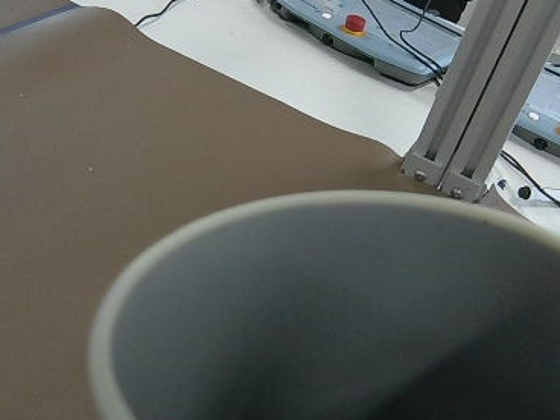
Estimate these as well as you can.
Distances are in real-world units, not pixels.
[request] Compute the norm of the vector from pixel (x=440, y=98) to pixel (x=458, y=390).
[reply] roughly 418 mm
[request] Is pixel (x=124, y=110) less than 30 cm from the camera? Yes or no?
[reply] no
